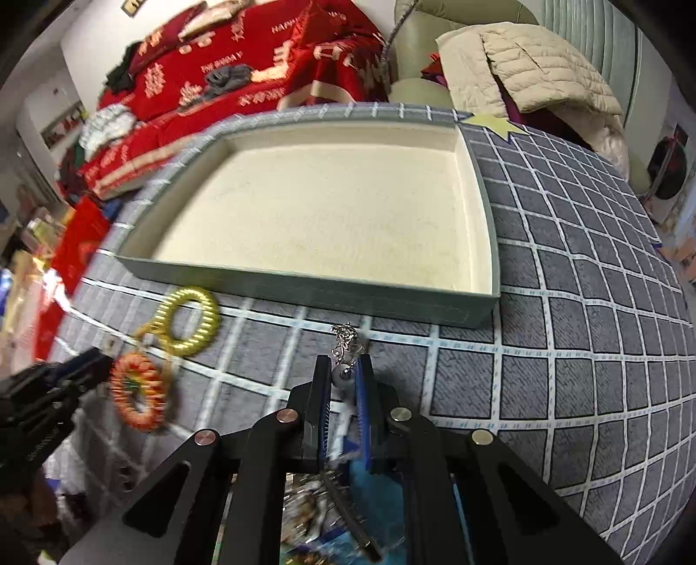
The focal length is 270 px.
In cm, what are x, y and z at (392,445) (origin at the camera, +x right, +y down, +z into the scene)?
(1.4, 4.1, 6.5)

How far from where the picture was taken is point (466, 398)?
0.396ft

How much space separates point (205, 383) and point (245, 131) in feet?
0.95

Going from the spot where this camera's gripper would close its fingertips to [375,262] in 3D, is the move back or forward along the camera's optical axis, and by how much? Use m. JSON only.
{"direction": "forward", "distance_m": 0.042}

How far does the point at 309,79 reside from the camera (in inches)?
25.69

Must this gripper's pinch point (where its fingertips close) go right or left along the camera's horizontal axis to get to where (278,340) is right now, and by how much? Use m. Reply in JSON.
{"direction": "left", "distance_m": 0.038}

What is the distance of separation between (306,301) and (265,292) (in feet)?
0.09

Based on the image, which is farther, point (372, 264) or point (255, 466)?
point (372, 264)

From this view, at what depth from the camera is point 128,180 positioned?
1.14 m

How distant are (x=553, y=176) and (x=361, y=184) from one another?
9.21 inches

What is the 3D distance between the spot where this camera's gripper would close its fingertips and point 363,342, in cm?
2.3

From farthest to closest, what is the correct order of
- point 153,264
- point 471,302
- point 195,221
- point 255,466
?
point 195,221, point 153,264, point 471,302, point 255,466

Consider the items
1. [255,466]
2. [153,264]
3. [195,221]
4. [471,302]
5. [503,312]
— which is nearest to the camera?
[255,466]

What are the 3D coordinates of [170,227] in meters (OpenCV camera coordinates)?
(-0.175, -0.071, 0.228)

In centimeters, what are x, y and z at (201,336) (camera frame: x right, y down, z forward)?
(-8.9, 2.5, 15.4)

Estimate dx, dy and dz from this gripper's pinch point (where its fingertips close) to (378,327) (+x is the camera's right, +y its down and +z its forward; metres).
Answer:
(0.020, -0.020, 0.020)

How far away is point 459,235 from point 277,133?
0.23 m

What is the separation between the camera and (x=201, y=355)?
153 millimetres

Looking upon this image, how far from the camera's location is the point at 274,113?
36.6 centimetres

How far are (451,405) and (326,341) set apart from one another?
0.252ft

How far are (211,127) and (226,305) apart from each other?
16.87 inches

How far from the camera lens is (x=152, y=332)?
0.15 meters

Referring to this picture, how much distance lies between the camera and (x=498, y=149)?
0.24 meters

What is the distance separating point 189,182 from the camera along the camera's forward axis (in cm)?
24.7

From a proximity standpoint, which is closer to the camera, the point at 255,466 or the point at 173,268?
the point at 255,466

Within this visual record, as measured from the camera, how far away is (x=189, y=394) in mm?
139
